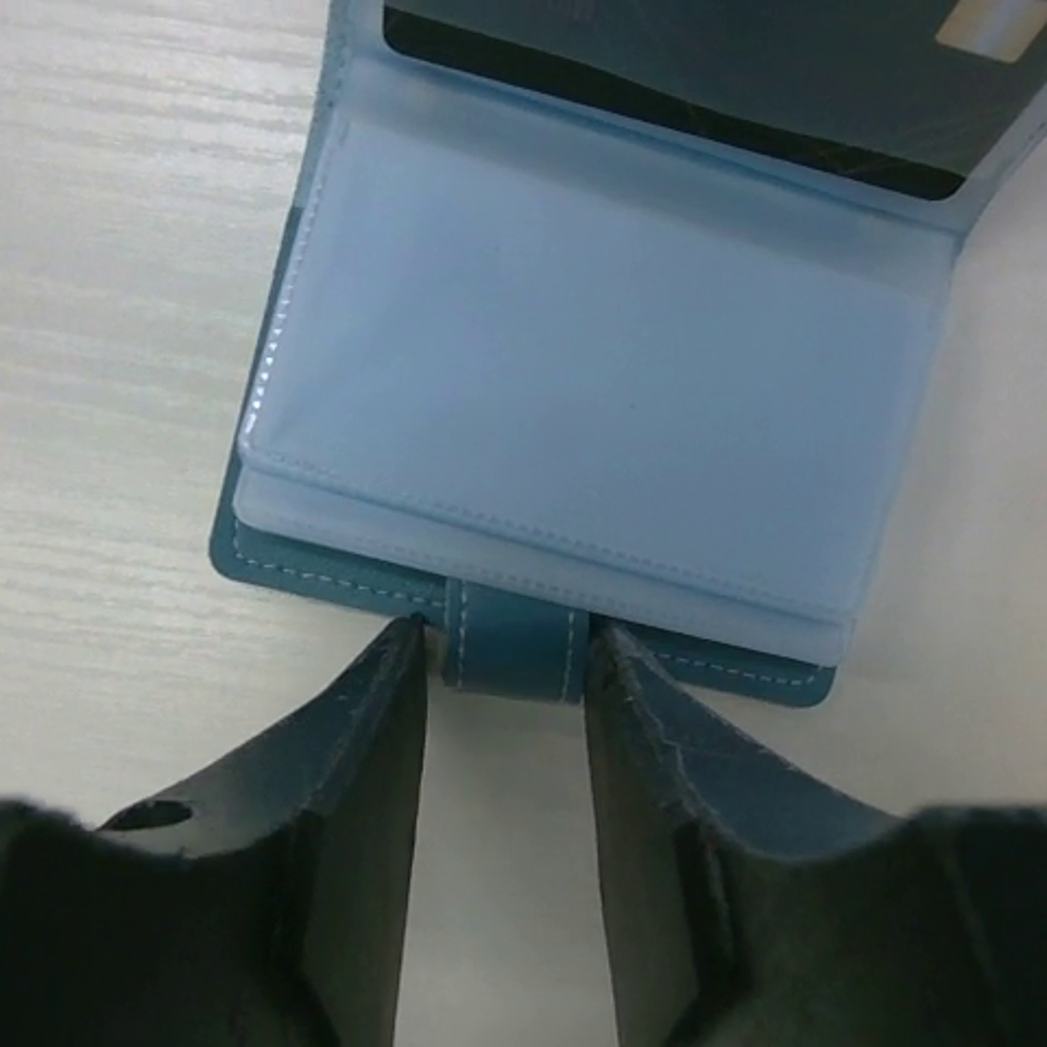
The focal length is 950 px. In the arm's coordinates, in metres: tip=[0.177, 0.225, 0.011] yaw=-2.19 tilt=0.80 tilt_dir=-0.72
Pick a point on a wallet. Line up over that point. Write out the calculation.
Wallet: pixel (642, 197)
Going straight down, the gripper lands at: (502, 632)
Offset right in the image ≈ 0.019 m
Offset up in the image ≈ 0.065 m
Image right, in the arm's axes = (cos(yaw), sin(yaw)) = (cos(-2.19), sin(-2.19)) = (-0.580, -0.814)
Image up, in the arm's axes = (-sin(yaw), cos(yaw)) = (0.814, -0.580)
Move = offset right · image right + offset up · image up = 0.019 · (-0.580, -0.814) + 0.065 · (0.814, -0.580) = (0.042, -0.053) m
Target = tip + move = (0.177, 0.225) + (0.042, -0.053) = (0.219, 0.172) m
Distance to move = √(0.042² + (-0.053)²) = 0.068 m
Lined up before moving (within 0.02 m)? 0.068 ≥ 0.02, so no
